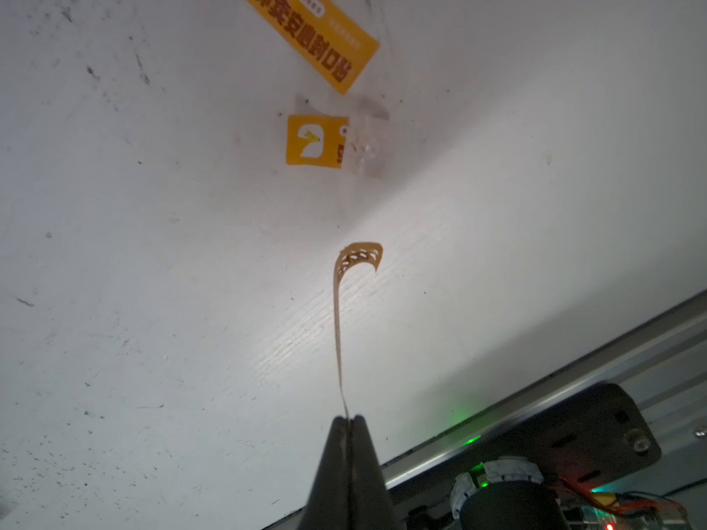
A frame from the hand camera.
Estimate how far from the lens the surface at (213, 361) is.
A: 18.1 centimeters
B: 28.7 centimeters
A
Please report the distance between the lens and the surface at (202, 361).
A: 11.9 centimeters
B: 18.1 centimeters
B
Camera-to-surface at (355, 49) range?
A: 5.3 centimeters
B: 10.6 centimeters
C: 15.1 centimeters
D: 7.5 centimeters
B
